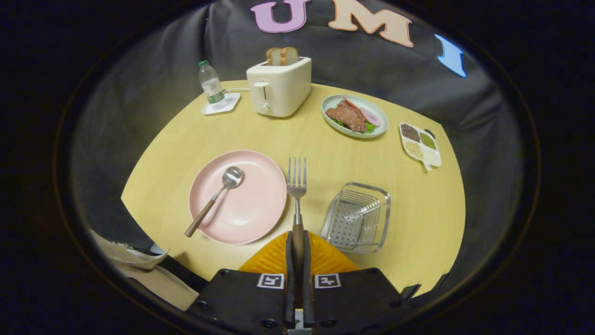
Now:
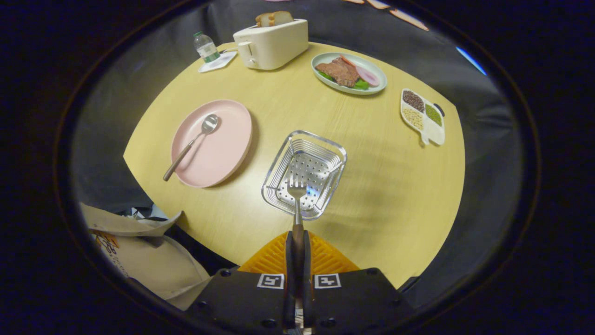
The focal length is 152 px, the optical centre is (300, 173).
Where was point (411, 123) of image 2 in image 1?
[414, 155]
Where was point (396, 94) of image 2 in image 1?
[396, 130]
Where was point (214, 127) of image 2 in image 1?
[238, 181]
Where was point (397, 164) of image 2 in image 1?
[411, 193]
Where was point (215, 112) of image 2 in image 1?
[235, 165]
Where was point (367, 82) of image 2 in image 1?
[372, 123]
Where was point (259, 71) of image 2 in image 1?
[271, 118]
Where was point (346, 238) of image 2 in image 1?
[386, 266]
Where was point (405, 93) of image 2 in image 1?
[402, 127]
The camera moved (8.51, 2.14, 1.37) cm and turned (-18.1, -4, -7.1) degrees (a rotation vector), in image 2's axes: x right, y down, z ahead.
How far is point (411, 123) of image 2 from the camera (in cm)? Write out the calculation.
Same point in image 1: (414, 155)
Lens distortion: too large to triangulate
Depth: about 26.6 cm
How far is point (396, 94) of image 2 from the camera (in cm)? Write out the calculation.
Same point in image 1: (396, 130)
Lens distortion: too large to triangulate
Depth: about 30.1 cm
